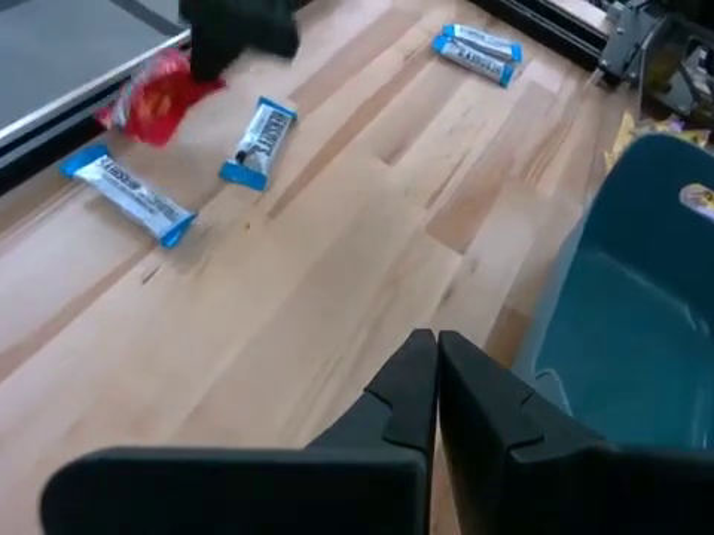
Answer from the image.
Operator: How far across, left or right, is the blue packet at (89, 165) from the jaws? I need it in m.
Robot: Left: 0.211 m
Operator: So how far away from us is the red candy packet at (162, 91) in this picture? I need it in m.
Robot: About 0.335 m
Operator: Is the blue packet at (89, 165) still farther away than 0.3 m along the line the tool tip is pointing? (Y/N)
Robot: N
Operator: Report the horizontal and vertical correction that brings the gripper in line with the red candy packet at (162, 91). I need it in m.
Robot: Left: 0.174 m, then up: 0.060 m
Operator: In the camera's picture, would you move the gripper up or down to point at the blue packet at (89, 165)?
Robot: Up
